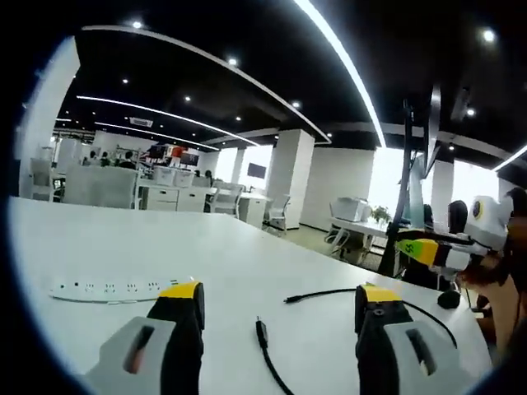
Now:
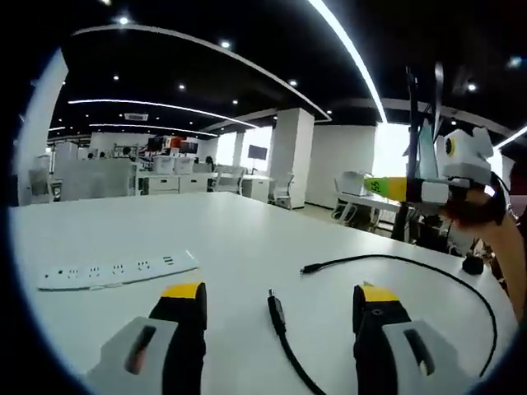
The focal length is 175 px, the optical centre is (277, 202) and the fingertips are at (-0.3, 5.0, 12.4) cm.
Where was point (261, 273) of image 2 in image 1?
[250, 300]
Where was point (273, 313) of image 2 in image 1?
[258, 336]
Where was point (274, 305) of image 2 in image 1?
[261, 328]
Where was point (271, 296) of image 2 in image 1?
[258, 321]
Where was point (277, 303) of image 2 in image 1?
[263, 327]
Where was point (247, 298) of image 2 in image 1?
[237, 321]
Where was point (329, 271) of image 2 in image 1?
[312, 302]
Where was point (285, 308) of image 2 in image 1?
[269, 332]
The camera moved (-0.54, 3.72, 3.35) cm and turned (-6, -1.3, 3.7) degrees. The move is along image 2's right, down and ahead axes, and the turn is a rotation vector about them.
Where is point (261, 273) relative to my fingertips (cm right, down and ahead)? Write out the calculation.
Match in image 1: (250, 300)
Lens distortion: too large to triangulate
Depth by eye ~ 27.5 cm
Right of the camera ~ -2.7 cm
Down from the camera ~ 11.9 cm
Offset = (right, down, depth) - fingertips = (-2.7, 11.9, 27.5) - (-0.3, 5.0, 12.4) = (-2.4, 6.9, 15.1) cm
Between the fingers? no
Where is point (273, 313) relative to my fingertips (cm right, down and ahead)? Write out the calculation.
Match in image 1: (258, 336)
Lens distortion: too large to triangulate
Depth by eye ~ 17.3 cm
Right of the camera ~ -0.4 cm
Down from the camera ~ 12.8 cm
Offset = (right, down, depth) - fingertips = (-0.4, 12.8, 17.3) - (-0.3, 5.0, 12.4) = (-0.1, 7.8, 4.9) cm
Between the fingers? no
